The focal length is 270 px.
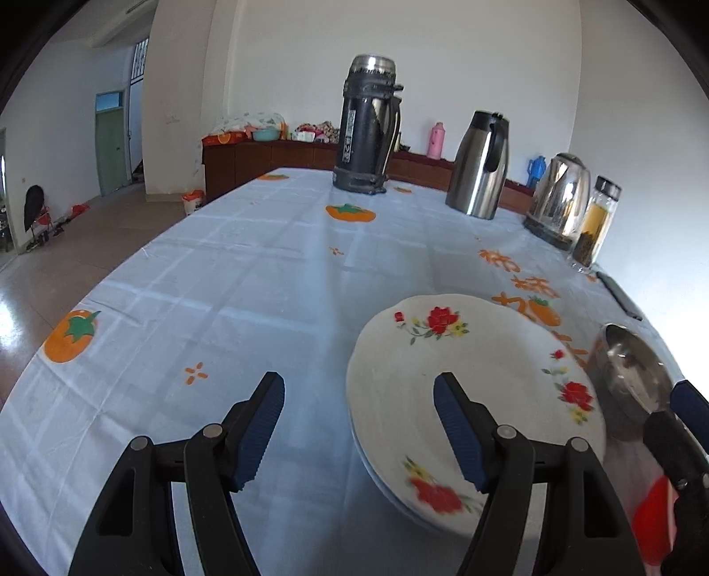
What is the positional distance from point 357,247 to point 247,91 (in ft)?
9.672

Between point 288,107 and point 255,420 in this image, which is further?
point 288,107

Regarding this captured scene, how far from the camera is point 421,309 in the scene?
0.629 feet

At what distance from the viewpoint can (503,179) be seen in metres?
0.519

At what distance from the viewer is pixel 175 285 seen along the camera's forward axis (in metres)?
0.242

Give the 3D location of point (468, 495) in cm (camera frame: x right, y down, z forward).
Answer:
(5.3, 9.0, 9.9)

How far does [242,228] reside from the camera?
1.180 feet

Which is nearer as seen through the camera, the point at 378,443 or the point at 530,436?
the point at 378,443

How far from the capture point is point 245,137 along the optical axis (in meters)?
2.051

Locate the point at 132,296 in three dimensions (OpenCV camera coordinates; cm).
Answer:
(-24.1, -1.0, 21.8)

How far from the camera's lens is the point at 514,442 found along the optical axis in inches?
2.56

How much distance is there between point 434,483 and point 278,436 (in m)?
0.092

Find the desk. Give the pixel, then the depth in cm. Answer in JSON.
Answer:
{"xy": [266, 275], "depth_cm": 27.3}

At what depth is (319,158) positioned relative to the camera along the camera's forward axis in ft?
6.651

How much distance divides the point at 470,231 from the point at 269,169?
220.9cm

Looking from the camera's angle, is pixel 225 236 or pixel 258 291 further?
pixel 225 236

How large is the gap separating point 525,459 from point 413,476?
5.6 cm

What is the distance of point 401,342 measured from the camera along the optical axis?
0.173 metres
